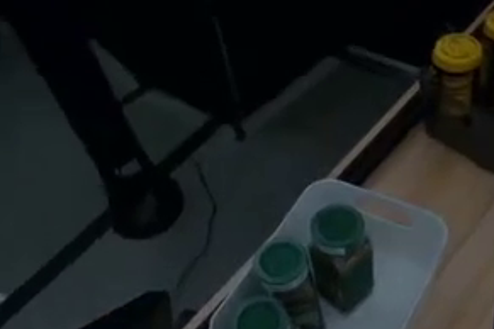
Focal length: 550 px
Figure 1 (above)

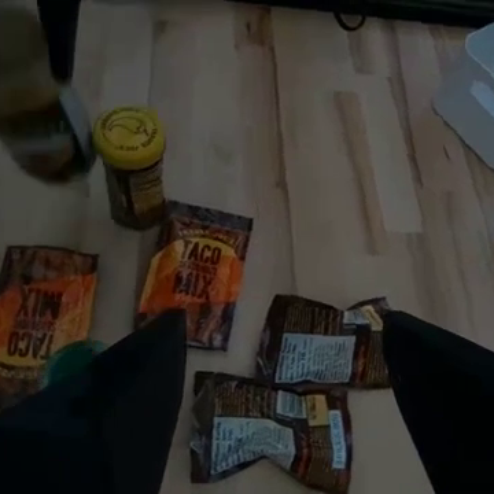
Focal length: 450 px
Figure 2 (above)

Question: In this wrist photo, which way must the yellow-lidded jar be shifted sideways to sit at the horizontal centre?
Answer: right

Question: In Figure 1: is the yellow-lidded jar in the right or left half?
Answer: right

